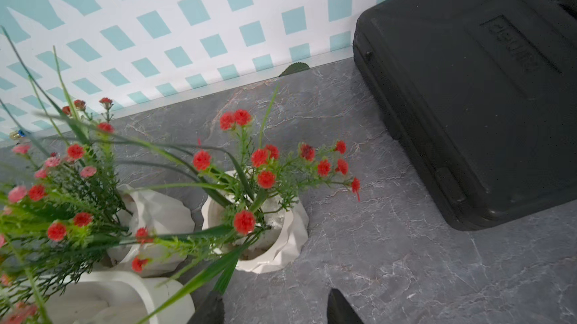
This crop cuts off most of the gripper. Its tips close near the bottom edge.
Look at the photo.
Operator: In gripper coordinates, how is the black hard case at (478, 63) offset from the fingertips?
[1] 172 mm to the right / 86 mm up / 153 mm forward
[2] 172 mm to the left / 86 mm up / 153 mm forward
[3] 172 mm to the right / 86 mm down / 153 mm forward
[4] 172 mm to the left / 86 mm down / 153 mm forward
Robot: 1
